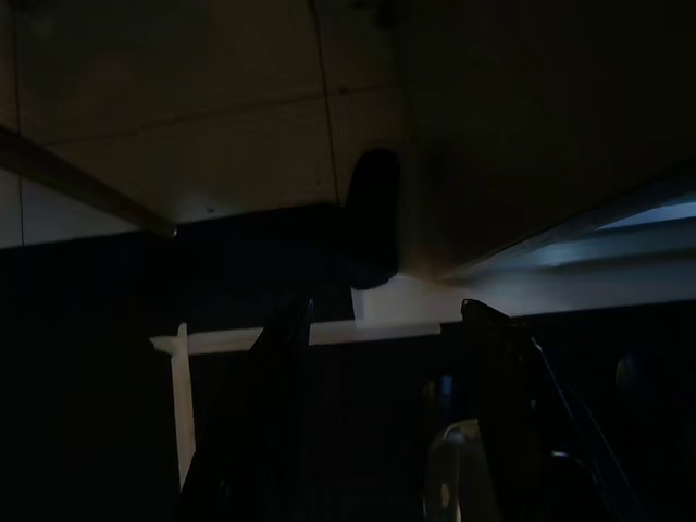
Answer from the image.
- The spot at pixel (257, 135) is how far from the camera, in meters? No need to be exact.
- Close to 0.63 meters.
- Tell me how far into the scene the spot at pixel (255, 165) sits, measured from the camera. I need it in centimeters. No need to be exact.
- 63 centimeters.
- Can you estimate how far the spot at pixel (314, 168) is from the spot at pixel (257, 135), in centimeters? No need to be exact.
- 10 centimeters
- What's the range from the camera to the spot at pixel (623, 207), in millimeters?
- The camera is 153 millimeters from the spot at pixel (623, 207).
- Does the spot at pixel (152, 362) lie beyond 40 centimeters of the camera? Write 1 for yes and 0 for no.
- 1
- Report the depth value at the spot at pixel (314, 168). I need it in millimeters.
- 619 millimeters or so.
